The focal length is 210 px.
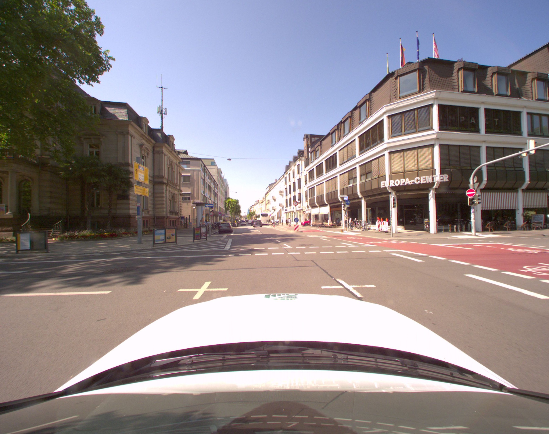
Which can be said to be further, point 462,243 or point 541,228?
point 541,228

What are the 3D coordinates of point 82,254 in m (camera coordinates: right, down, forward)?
(-9.90, 1.93, 10.36)

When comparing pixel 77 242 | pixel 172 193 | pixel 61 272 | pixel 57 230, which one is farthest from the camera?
pixel 172 193

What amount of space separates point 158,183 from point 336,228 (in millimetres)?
25084

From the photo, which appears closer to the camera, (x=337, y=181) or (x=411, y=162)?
(x=411, y=162)

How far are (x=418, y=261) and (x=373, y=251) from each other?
230 centimetres

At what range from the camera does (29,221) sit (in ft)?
54.9

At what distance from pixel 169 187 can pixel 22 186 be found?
13.5m

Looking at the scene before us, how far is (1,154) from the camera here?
1539cm

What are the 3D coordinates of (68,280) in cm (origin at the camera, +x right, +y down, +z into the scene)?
(-539, 164, 528)

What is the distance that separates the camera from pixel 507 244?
411 inches

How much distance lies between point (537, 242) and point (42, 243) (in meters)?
26.0

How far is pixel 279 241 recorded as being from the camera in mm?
13895

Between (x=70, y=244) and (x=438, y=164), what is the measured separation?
2778 centimetres

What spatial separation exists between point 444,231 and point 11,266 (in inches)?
1081

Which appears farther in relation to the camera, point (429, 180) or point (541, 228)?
point (541, 228)

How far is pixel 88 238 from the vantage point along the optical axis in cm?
1632

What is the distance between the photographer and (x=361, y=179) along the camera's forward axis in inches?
894

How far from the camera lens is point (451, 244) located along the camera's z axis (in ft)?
35.9

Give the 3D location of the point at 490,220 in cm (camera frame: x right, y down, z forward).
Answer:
(2211, 46, 2138)

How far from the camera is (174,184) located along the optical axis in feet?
108

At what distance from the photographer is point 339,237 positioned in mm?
16421

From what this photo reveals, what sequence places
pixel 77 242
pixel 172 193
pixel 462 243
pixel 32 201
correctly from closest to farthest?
pixel 462 243 → pixel 77 242 → pixel 32 201 → pixel 172 193
